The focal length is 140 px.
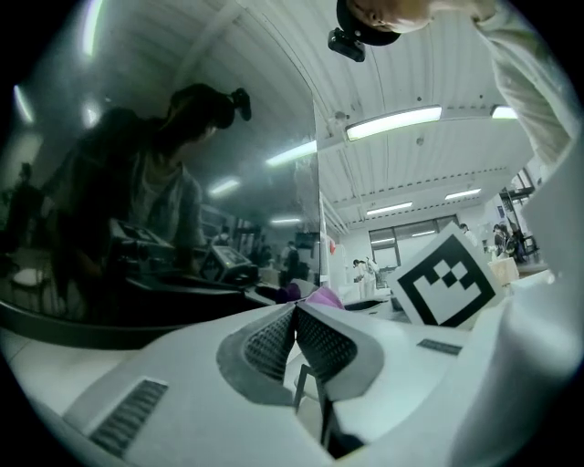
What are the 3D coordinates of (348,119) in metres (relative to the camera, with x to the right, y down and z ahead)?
(0.722, -1.466, 1.368)

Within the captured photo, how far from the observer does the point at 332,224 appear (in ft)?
13.234

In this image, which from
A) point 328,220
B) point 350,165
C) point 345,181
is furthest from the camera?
point 328,220

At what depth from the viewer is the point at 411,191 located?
8.179 ft

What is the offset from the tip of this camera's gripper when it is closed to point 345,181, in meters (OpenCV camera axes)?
(1.108, -1.173, 2.506)

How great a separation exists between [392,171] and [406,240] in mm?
2891

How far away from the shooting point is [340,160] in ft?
6.814

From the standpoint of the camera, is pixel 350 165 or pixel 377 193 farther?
pixel 377 193

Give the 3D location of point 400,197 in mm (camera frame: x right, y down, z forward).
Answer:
(2590, -903, 2714)

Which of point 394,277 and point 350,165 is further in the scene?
point 350,165

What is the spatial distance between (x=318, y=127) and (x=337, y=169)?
36.76 inches

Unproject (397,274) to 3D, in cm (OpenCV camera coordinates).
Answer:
(8.9, 3.3, 9.7)

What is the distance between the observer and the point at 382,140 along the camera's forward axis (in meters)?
1.606

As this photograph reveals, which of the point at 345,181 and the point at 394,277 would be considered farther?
the point at 345,181

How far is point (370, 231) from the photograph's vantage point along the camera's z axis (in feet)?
14.479

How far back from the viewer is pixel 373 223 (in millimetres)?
4342

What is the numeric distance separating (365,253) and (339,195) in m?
2.340

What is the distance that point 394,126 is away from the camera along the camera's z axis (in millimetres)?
1028

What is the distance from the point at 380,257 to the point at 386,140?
3718mm

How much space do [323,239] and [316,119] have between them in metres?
1.495

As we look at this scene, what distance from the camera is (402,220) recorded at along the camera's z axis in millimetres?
3884

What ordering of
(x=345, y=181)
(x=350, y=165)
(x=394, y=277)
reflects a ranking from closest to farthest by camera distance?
(x=394, y=277), (x=350, y=165), (x=345, y=181)

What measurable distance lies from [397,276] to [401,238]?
17.324 ft

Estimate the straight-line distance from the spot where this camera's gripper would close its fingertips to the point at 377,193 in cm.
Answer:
365.4

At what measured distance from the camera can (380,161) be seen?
201.4 centimetres
